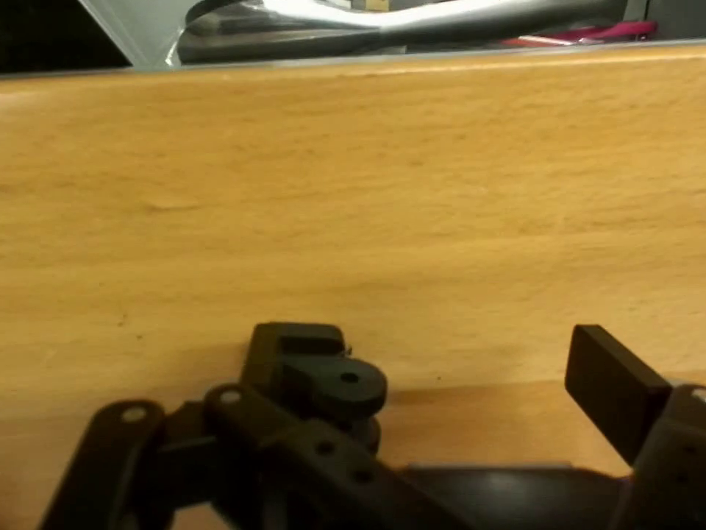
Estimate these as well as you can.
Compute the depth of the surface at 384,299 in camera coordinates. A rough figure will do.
7 in
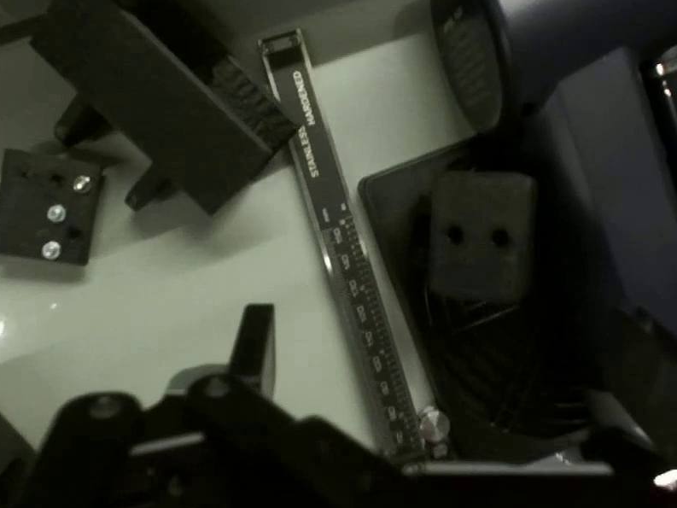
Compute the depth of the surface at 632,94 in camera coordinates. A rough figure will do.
8 in
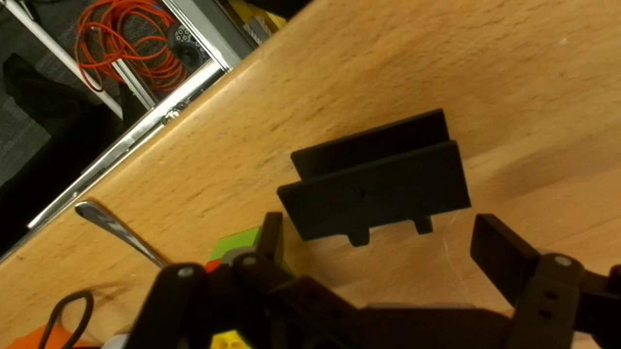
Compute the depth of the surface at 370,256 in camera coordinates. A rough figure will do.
8 in
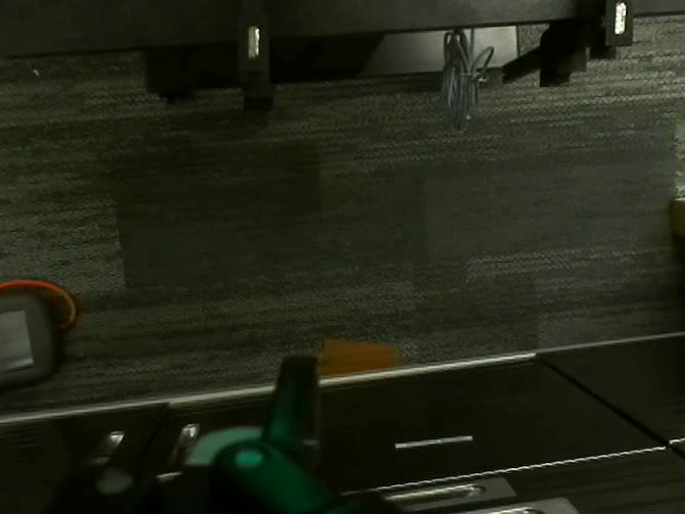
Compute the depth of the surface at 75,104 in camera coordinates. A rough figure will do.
50 in
